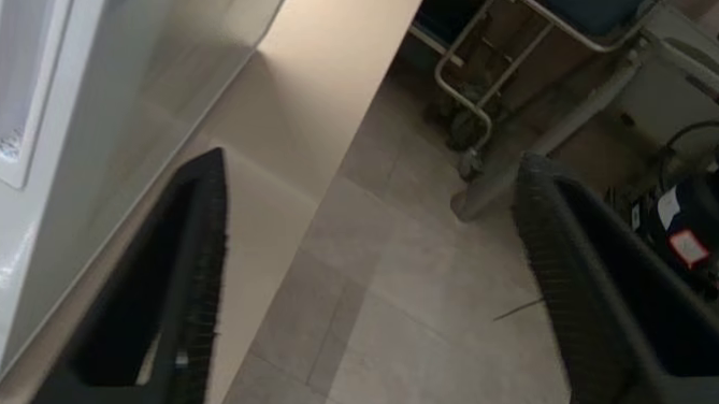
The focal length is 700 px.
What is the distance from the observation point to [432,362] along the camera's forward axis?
1.816 meters

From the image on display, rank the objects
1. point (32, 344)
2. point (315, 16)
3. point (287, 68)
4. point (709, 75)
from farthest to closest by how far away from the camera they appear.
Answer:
point (709, 75), point (315, 16), point (287, 68), point (32, 344)

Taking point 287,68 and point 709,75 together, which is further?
point 709,75

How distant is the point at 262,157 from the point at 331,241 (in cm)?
132.6

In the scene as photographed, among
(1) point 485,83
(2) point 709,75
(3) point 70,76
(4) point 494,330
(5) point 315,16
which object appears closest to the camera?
(3) point 70,76

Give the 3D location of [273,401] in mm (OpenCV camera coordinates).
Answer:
(-190, 433, 1509)

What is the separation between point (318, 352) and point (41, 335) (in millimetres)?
1307

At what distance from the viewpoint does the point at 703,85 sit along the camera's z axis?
71.45 inches

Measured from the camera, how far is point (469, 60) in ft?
7.364

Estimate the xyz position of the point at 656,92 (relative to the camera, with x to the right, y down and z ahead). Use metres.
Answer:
(0.780, -0.289, 1.906)

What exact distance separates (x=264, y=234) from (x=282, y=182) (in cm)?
5.8

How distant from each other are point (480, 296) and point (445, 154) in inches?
20.79

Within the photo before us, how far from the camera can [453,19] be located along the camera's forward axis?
216.9 centimetres

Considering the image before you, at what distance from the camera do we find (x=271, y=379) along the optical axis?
5.041 ft

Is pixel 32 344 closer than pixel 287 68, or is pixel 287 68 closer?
pixel 32 344

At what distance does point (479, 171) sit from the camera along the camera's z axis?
7.561ft

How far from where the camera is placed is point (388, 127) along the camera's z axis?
7.458 ft

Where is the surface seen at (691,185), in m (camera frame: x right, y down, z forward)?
(0.355, -0.018, 0.777)

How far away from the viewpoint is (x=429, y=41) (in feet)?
7.224

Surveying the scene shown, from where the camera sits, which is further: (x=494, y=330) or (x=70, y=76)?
(x=494, y=330)

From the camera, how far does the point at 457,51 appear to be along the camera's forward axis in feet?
7.277

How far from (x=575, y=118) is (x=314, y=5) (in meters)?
1.412

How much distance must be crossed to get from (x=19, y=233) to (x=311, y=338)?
1441 millimetres
